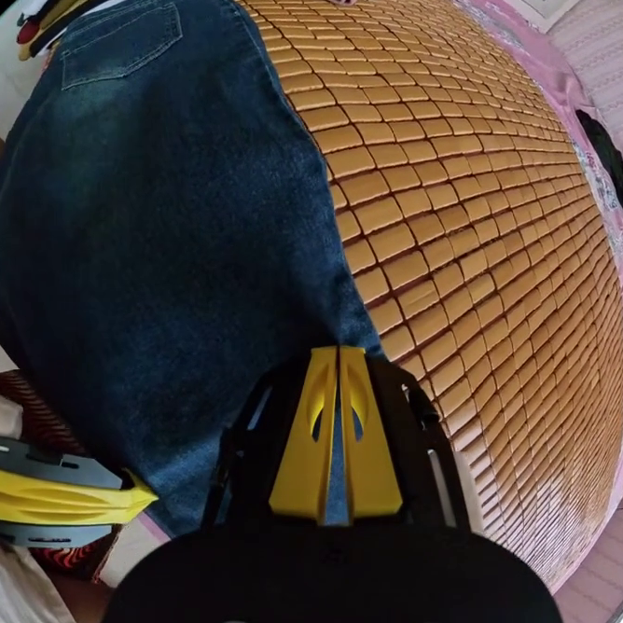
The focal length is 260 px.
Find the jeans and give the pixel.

(156, 245)

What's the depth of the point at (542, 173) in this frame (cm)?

about 29.1 centimetres

